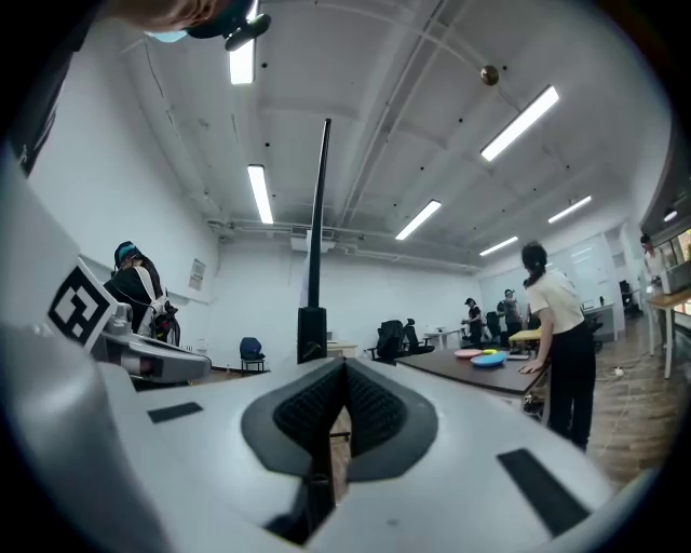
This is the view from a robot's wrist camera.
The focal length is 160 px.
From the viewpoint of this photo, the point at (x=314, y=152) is 201.9 centimeters away.
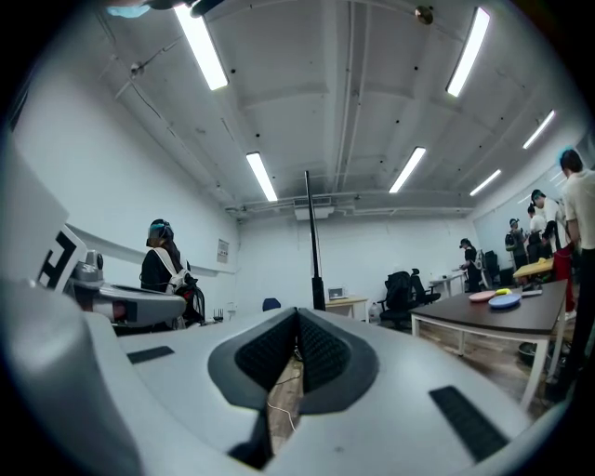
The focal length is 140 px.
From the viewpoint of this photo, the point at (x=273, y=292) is 339.4 centimeters away.
